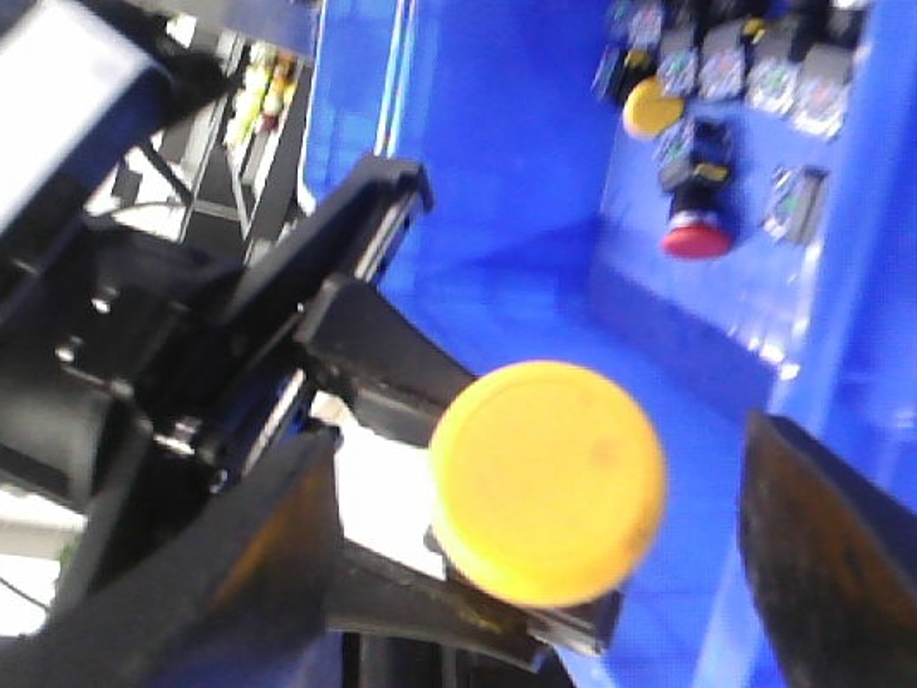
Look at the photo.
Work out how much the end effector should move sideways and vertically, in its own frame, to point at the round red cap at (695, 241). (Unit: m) right by 0.092 m, down by 0.081 m
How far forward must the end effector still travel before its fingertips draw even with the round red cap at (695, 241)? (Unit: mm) 329 mm
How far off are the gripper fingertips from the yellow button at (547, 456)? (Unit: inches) 0.4 in
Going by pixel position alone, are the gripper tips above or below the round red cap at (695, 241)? below
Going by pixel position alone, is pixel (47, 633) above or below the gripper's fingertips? below
